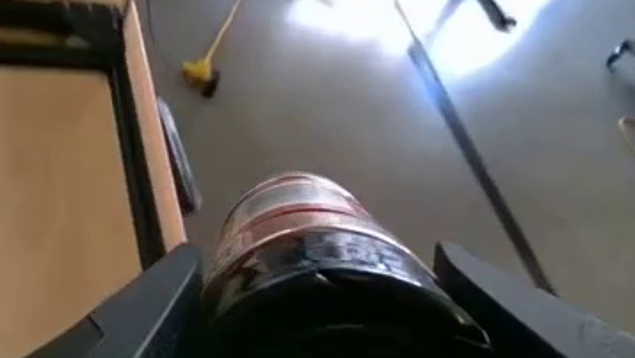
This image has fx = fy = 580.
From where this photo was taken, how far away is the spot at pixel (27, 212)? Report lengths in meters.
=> 0.34m
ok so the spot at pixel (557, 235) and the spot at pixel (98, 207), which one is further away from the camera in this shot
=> the spot at pixel (557, 235)
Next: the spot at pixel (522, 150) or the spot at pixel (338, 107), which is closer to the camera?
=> the spot at pixel (338, 107)
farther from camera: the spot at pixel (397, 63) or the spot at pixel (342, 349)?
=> the spot at pixel (397, 63)
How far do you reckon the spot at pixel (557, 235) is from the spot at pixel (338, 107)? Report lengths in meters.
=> 0.84m
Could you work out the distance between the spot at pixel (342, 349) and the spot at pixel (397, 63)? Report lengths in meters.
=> 2.19m
